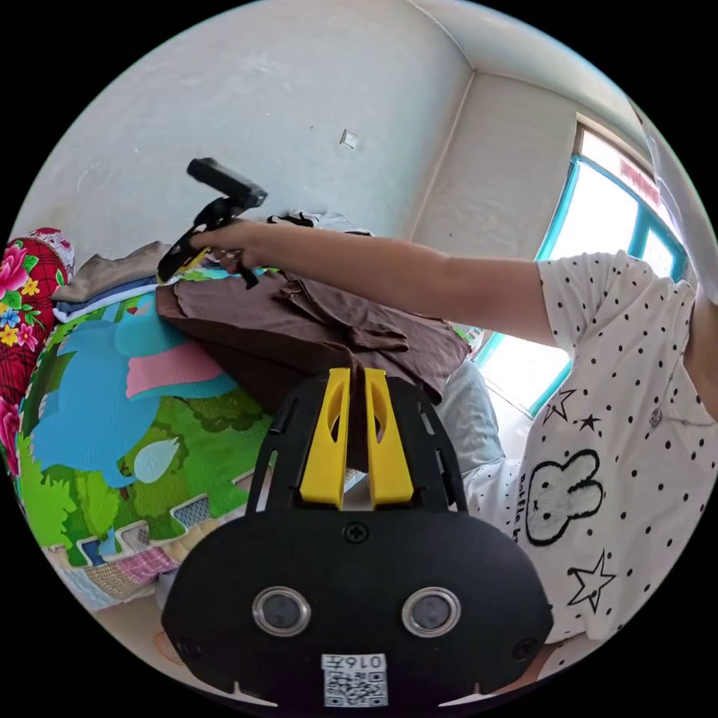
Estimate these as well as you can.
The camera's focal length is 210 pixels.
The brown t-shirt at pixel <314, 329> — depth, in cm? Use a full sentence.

The brown t-shirt at pixel <314, 329> sits 50.4 cm from the camera.

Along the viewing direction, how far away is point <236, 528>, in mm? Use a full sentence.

Point <236, 528> sits 42 mm from the camera.

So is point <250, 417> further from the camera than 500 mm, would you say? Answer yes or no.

no

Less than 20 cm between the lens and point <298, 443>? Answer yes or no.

yes

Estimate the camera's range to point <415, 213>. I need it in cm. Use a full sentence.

The estimated depth of point <415, 213> from the camera is 203.8 cm.

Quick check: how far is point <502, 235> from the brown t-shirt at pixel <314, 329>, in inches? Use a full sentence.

From point <502, 235> to the brown t-shirt at pixel <314, 329> it is 90.8 in.

